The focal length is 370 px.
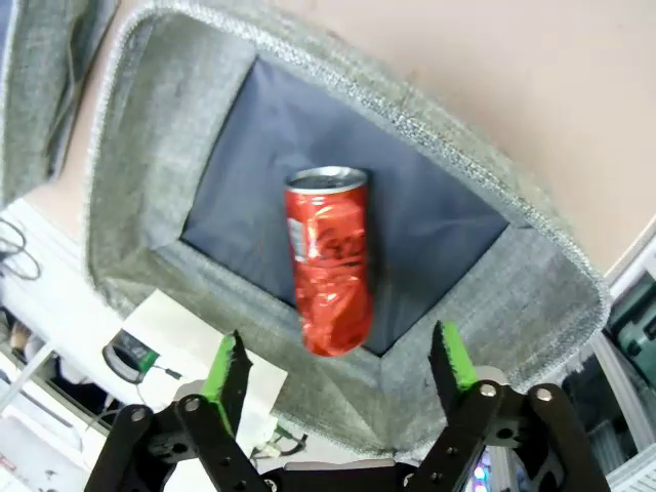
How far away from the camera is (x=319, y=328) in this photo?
0.261 m

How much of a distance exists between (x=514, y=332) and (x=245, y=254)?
0.685ft

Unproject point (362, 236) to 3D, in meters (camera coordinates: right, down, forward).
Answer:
(0.022, -0.011, 0.236)

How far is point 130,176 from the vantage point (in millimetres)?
236

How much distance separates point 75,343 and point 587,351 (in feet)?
5.053

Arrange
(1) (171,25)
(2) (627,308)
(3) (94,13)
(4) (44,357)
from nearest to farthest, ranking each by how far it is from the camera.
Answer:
(1) (171,25) → (3) (94,13) → (4) (44,357) → (2) (627,308)

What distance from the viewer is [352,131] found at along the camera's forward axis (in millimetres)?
235

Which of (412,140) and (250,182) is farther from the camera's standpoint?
(250,182)

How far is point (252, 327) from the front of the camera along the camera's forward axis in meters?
0.311

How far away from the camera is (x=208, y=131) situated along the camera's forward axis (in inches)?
9.63

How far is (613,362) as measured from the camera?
976 mm

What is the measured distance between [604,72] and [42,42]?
1.258 feet

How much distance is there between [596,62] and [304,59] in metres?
0.208

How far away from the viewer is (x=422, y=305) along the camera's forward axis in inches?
11.43

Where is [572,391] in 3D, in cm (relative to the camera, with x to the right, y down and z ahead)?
(93.7, 52.8, 115.1)

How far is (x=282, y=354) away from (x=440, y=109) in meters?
0.224

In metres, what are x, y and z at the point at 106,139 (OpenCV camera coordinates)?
(-0.125, -0.064, 0.178)

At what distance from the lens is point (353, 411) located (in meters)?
0.298

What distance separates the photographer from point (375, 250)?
27.5cm

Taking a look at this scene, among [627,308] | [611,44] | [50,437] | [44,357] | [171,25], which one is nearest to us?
[171,25]

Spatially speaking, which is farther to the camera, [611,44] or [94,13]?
[94,13]

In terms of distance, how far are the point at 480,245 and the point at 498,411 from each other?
0.186 meters
